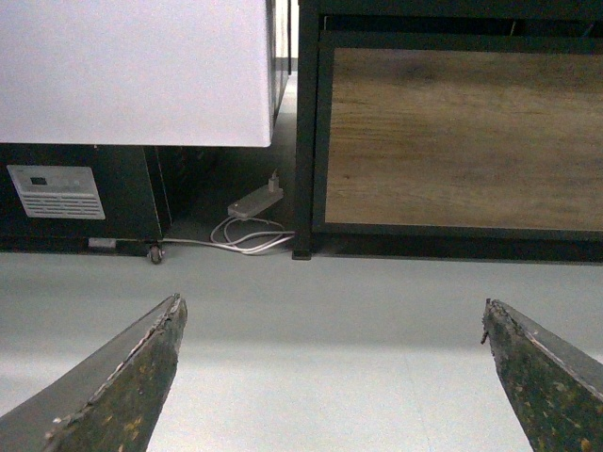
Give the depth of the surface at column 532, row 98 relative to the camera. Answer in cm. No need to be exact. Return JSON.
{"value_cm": 80}

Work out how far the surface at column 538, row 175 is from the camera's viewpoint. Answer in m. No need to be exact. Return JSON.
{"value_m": 0.90}

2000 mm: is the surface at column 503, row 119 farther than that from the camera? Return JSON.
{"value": false}

